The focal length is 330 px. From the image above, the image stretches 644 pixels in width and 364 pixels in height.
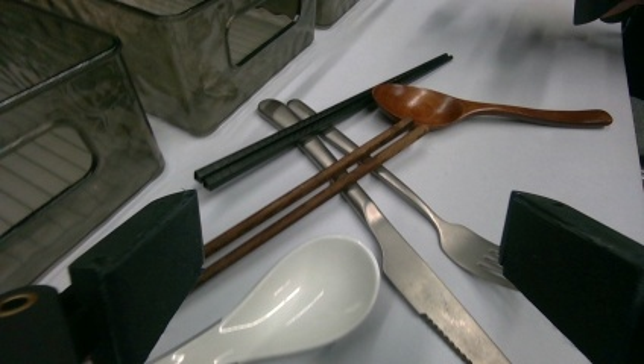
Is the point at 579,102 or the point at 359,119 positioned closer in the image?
the point at 359,119

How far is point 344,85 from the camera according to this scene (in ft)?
0.830

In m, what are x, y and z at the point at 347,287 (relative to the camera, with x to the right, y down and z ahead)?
(0.011, 0.045, 0.141)

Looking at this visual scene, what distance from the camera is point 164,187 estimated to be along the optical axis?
0.184 metres

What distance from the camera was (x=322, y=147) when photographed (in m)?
0.203

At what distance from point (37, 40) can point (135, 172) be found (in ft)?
0.269

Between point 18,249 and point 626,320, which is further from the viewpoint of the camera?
point 18,249

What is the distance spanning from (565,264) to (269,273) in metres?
0.109

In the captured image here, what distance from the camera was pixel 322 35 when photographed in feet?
0.972

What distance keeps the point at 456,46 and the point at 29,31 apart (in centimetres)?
30.8

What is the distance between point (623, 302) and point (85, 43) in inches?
7.96

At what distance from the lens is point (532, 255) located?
0.080 meters

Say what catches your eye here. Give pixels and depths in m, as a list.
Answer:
- steel knife (410, 266): 0.162 m
- white ceramic spoon (304, 298): 0.141 m
- fork (456, 241): 0.173 m

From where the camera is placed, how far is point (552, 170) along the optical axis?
214 millimetres

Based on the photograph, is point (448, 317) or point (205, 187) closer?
point (448, 317)

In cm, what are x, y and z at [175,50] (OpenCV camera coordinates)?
(-7.3, -6.5, 16.2)

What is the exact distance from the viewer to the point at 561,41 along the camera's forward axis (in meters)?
0.322

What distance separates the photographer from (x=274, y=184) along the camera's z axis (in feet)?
0.625
